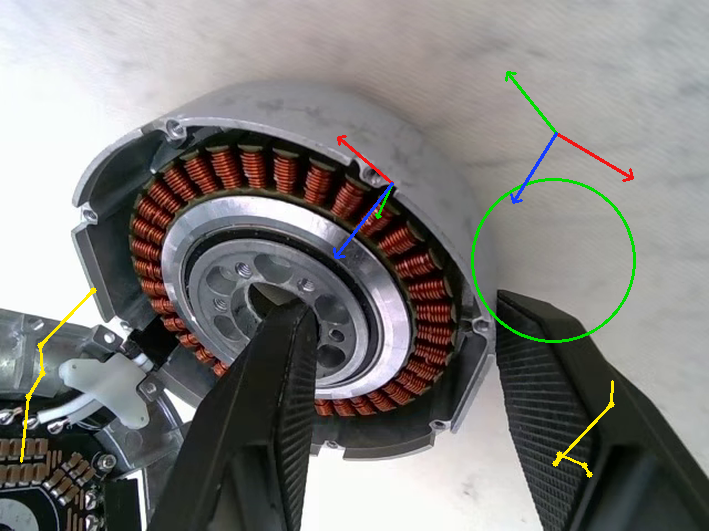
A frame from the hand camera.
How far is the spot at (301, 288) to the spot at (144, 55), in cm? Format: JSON {"estimate_cm": 5.6}
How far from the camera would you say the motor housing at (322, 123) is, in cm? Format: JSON {"estimate_cm": 6.8}
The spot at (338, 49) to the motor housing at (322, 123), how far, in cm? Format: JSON {"estimate_cm": 1.8}
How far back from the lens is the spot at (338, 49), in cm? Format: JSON {"estimate_cm": 7.6}
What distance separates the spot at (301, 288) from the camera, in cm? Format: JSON {"estimate_cm": 9.0}
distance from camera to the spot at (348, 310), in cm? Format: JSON {"estimate_cm": 8.7}
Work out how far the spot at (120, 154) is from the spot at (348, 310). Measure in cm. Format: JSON {"estimate_cm": 5.1}
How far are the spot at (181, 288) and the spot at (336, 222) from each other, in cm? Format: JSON {"estimate_cm": 4.2}
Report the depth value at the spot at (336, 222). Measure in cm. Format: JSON {"estimate_cm": 7.9}
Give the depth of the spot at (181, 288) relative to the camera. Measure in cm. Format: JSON {"estimate_cm": 9.8}
